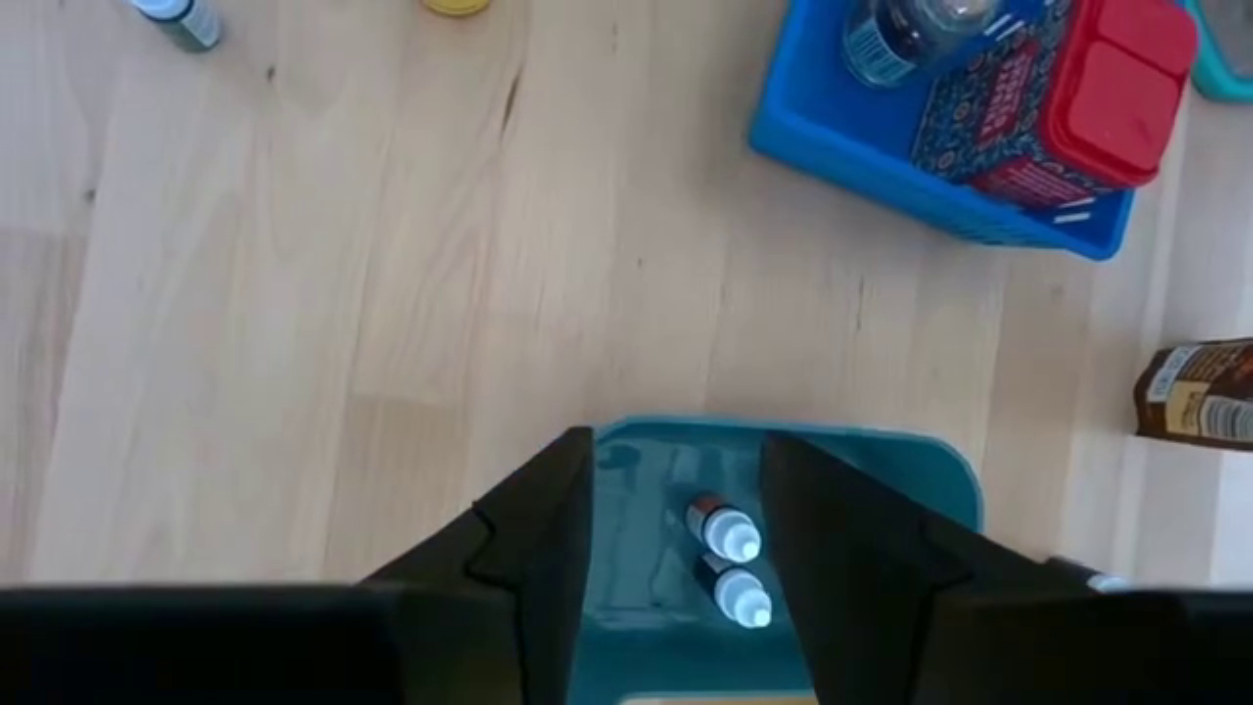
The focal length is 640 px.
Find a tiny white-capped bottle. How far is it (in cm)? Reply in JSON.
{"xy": [719, 525], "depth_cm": 23.5}
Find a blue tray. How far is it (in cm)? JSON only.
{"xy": [868, 120], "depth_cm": 28.3}
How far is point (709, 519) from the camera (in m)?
0.24
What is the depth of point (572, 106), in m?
0.26
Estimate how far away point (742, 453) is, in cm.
27.0
